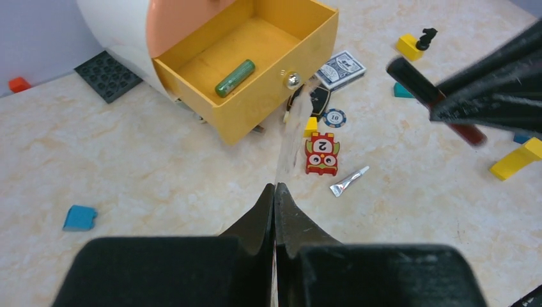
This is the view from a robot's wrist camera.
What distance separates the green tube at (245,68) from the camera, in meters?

0.397m

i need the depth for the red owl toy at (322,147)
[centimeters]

44.1cm

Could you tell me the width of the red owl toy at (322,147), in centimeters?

4.9cm

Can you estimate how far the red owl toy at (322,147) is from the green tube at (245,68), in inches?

6.6in

